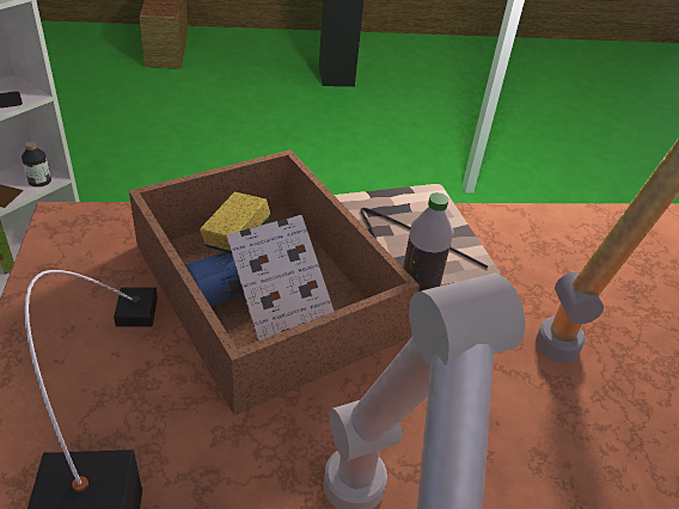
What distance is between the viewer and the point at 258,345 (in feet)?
2.857

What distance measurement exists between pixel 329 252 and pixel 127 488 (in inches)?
21.93

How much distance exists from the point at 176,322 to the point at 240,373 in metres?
0.219

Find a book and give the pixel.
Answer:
(280,275)

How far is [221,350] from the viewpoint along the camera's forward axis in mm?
881

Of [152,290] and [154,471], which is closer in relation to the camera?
[154,471]

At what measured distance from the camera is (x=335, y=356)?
0.976 meters

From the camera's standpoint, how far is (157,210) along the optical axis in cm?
113.2

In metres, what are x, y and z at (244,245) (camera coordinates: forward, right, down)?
(1.014, -0.144, -0.014)

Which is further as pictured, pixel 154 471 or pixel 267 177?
pixel 267 177

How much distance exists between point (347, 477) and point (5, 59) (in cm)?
180.7

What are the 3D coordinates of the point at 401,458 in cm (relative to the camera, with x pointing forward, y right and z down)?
(90.0, 8.3, 27.5)

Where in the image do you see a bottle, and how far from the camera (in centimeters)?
(429, 244), 103.0 centimeters

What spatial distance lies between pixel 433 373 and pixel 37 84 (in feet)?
6.262

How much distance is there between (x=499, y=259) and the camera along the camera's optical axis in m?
1.225

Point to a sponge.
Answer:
(234,219)

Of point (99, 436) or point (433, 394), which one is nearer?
point (433, 394)

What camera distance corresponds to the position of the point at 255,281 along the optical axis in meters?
1.000

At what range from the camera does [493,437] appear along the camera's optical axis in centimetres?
93.5

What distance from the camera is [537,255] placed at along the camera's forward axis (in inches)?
48.97
